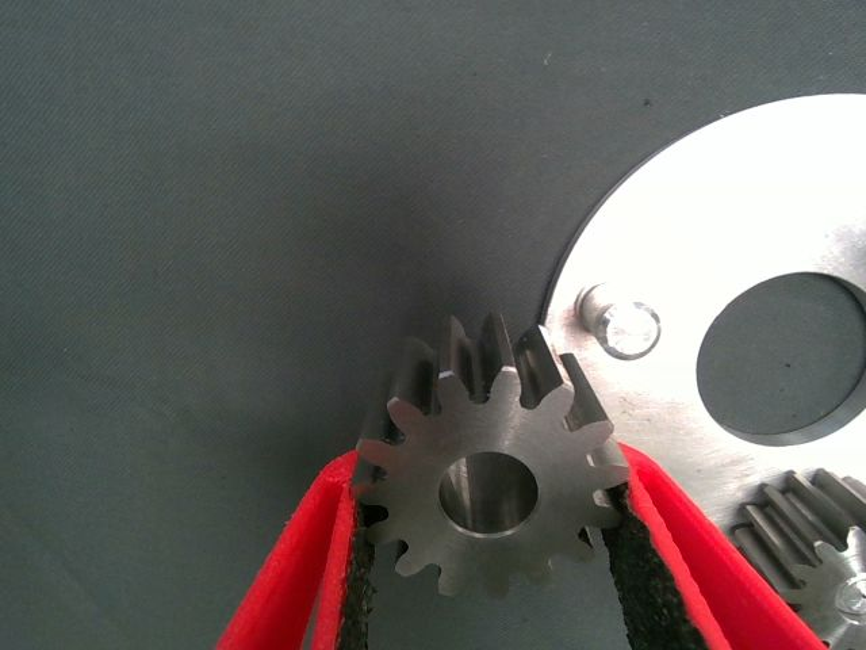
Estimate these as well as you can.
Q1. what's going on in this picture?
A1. a gripper with red fingers is holding a metal gear over a dark surface, next to a round metal plate with a pin and another gear on it.

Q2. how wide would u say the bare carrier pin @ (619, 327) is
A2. about 1.4 centimeters

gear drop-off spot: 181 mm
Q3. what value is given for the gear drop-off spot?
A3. 181 mm

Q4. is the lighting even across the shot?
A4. no, the upper right is very bright and washed out while the left side is darker.

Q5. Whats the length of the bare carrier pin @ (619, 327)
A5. about 2.3 centimeters

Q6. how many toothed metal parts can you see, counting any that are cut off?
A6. two

